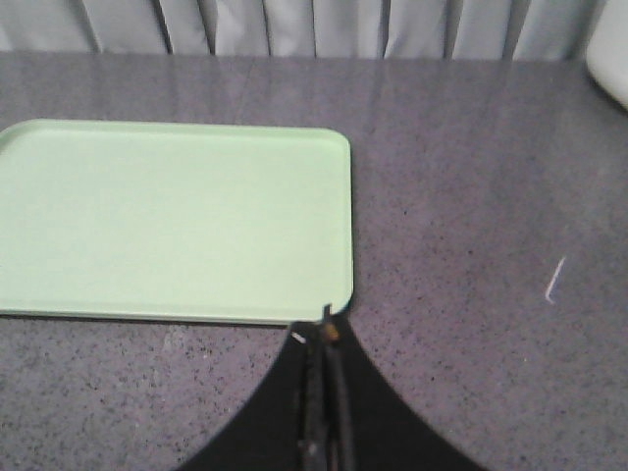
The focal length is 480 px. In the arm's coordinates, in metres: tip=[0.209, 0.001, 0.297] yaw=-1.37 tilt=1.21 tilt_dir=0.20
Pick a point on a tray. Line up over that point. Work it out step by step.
Tray: pixel (131, 220)
Spot straight below the gripper: below the image
Offset right in the image ≈ -0.167 m
Offset up in the image ≈ 0.259 m
Image right, in the arm's axes = (cos(yaw), sin(yaw)) = (cos(-1.37), sin(-1.37)) = (0.199, -0.980)
Image up, in the arm's axes = (-sin(yaw), cos(yaw)) = (0.980, 0.199)
Move = offset right * image right + offset up * image up = -0.167 * (0.199, -0.980) + 0.259 * (0.980, 0.199) = (0.221, 0.215) m
Goal = tip + move = (0.209, 0.001) + (0.221, 0.215) = (0.430, 0.216) m
Distance to move = sqrt(0.221^2 + 0.215^2) = 0.308 m
Already lined up (within 0.02 m)? 0.308 >= 0.02, so no
